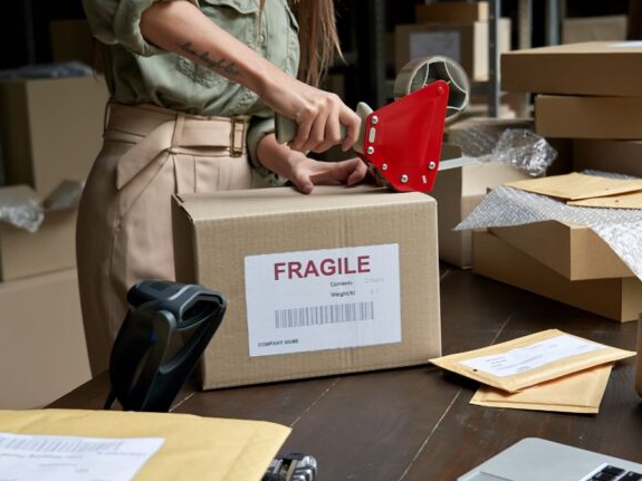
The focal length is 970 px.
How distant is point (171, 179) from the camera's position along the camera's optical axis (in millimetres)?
1327

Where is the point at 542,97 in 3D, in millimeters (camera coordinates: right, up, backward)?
(351, 227, -1564)

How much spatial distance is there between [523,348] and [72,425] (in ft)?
1.82

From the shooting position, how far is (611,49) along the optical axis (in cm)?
151

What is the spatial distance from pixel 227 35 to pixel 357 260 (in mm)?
337

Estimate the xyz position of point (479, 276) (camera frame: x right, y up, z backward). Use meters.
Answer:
(0.23, -0.05, -1.44)

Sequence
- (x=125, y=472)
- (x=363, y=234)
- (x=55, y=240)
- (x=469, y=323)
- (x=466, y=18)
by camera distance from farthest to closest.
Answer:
(x=466, y=18) > (x=55, y=240) > (x=469, y=323) > (x=363, y=234) > (x=125, y=472)

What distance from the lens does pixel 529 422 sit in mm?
906

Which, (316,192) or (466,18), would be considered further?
(466,18)

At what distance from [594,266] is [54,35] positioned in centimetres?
265

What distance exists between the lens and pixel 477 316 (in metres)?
1.24

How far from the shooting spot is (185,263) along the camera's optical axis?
3.35 ft

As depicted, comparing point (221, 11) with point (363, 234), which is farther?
point (221, 11)

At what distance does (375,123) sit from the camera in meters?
1.12

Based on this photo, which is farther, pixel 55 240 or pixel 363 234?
pixel 55 240

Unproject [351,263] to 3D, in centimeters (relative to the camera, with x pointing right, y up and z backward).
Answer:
(3, -2, -101)

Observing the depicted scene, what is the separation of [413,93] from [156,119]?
390mm

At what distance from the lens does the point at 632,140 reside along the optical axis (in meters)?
1.51

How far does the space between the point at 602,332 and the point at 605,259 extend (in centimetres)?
9

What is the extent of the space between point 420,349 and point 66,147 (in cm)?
217

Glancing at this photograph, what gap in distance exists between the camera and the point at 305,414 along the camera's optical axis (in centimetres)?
94

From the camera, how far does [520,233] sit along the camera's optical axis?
1.29m

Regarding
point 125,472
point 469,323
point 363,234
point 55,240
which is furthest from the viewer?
point 55,240
